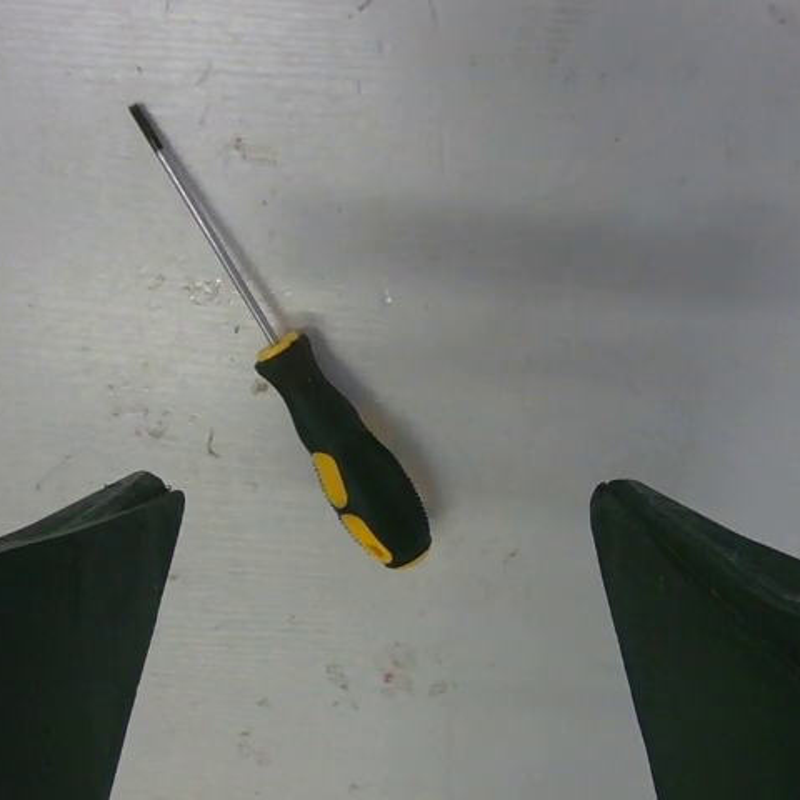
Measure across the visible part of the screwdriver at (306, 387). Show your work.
Physical size: about 15.8 cm
Edge pixels: (133, 104), (414, 564)
Size in pixels = sqrt((414 - 133)^2 + (564 - 104)^2) = 539 px
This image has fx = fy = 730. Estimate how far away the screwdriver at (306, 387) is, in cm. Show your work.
Depth = focal length * physical size / size in pixels = 730 * 15.8 / 539 = 21.4 cm
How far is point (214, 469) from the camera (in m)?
0.247
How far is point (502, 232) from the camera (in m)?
0.210
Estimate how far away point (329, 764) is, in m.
0.307
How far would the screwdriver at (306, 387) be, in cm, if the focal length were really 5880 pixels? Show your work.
Depth = focal length * physical size / size in pixels = 5880 * 15.8 / 539 = 172.4 cm
